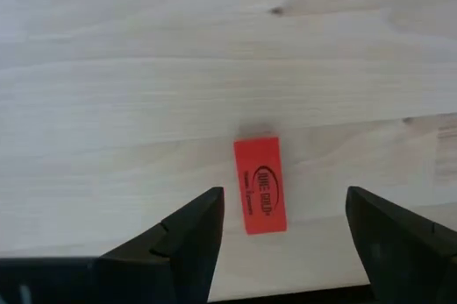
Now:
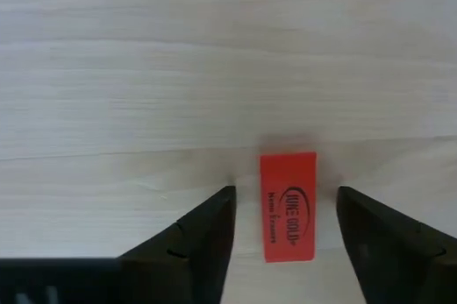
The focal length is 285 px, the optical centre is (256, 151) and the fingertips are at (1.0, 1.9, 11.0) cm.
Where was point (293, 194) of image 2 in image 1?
[263, 173]
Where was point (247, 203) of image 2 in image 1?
[227, 184]
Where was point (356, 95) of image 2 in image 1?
[306, 90]
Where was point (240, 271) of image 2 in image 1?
[227, 243]
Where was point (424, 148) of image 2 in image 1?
[367, 130]
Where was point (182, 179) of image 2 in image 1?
[172, 165]
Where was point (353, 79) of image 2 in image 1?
[302, 78]
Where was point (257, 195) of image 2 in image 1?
[234, 176]
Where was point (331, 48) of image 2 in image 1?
[283, 56]
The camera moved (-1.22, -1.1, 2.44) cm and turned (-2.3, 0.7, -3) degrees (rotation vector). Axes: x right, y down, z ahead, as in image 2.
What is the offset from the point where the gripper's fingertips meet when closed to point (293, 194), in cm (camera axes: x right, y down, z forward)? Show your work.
Match in image 1: (263, 173)
Lens distortion: small
Without the rotation = (263, 173) rotated by (2.3, -0.7, 3) degrees = (259, 162)
Disparity in x = 259 − 293 = -34 px
Pixels from centre = 259 − 256 = 3 px
Depth = (focal length × move right − pixels from centre × move ahead) / disparity = (285 × (-1.22) − 3 × 2.44) / (-34) = (-347.7 − 7.32) / (-34) = -355.02 / (-34) = 10.4 cm
Right of the camera = (x − centre x) × depth / focal length = (293 − 256) × 10.4 / 285 = 1.4 cm
Down from the camera = (y − centre y) × depth / focal length = (194 − 151) × 10.4 / 285 = 1.6 cm
Offset = (right, down, depth) − fingertips = (1.4, 1.6, 10.4) − (1.0, 1.9, 11.0) = (0.4, -0.3, -0.6) cm
If I closed now, would that point be between the fingertips? yes
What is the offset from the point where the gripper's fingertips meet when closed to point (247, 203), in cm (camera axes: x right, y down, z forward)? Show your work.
Match in image 1: (227, 184)
Lens distortion: small
Without the rotation = (227, 184) rotated by (2.3, -0.7, 3) degrees = (222, 171)
Disparity in y = 171 − 203 = -32 px
Pixels from centre = 171 − 151 = 20 px
Depth = (focal length × move down − pixels from centre × move ahead) / disparity = (285 × (-1.1) − 20 × 2.44) / (-32) = (-313.5 − 48.8) / (-32) = -362.3 / (-32) = 11.3 cm
Right of the camera = (x − centre x) × depth / focal length = (247 − 256) × 11.3 / 285 = -0.4 cm
Down from the camera = (y − centre y) × depth / focal length = (203 − 151) × 11.3 / 285 = 2.1 cm
Offset = (right, down, depth) − fingertips = (-0.4, 2.1, 11.3) − (1.0, 1.9, 11.0) = (-1.4, 0.2, 0.3) cm
If I closed now, would that point be between the fingertips? yes
